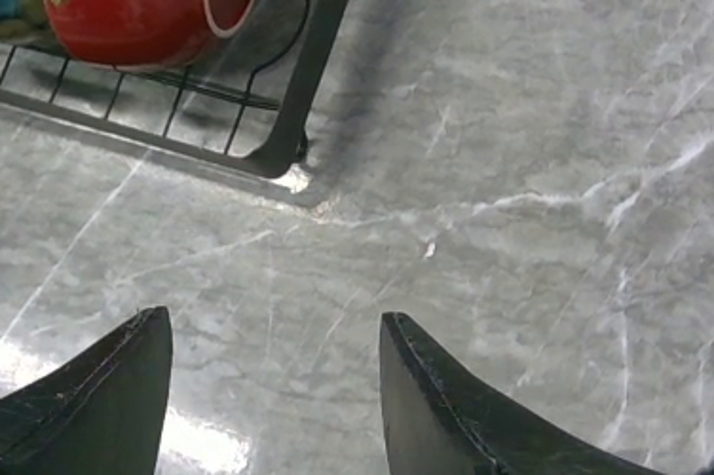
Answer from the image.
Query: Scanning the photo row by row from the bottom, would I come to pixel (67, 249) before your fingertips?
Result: no
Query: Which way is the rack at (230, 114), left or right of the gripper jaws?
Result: left
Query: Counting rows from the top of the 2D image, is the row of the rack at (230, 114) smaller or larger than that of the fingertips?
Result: smaller
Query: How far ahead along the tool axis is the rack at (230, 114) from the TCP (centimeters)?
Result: 23.0
